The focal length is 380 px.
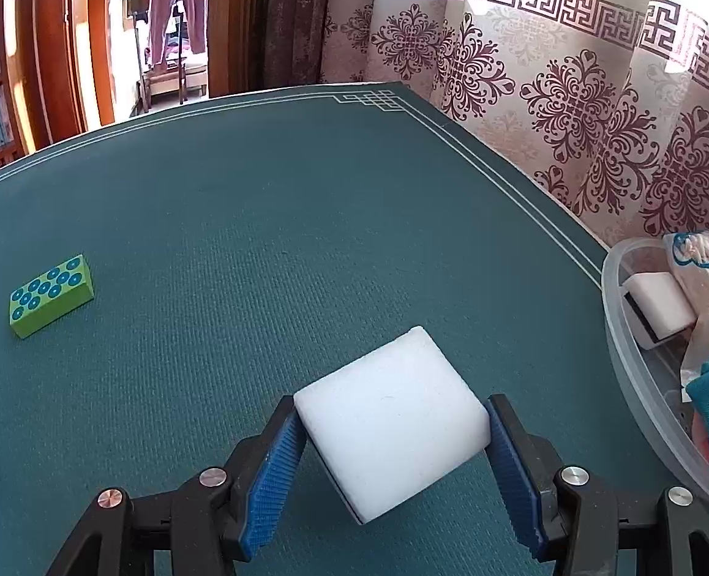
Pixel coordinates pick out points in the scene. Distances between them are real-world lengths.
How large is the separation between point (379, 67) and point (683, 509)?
696mm

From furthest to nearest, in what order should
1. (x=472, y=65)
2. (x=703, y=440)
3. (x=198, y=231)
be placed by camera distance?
(x=472, y=65), (x=198, y=231), (x=703, y=440)

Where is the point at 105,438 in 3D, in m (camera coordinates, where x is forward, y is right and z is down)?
(0.134, -0.115, 0.065)

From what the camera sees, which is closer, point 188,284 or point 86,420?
point 86,420

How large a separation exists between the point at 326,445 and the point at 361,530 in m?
0.056

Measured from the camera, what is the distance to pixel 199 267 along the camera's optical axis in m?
0.209

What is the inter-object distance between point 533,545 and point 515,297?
0.173m

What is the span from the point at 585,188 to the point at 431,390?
0.915ft

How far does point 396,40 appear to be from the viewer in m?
0.548

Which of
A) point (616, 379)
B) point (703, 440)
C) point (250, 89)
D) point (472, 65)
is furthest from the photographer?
point (250, 89)

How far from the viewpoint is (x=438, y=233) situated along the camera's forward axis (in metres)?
0.248

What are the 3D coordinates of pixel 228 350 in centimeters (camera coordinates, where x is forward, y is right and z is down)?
(17.4, -6.2, 2.9)

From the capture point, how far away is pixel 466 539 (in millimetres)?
120

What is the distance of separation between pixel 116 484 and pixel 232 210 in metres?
0.185

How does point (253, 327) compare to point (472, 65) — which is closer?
point (253, 327)

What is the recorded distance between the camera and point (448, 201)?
27.7 cm

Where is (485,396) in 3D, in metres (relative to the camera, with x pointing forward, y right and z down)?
(0.167, 0.062, 0.052)

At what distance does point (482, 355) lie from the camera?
18.3 centimetres

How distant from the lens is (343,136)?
1.110 feet

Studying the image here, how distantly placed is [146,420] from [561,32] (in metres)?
0.490

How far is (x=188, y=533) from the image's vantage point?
57 mm

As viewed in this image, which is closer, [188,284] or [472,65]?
[188,284]

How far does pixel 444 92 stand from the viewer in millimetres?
425
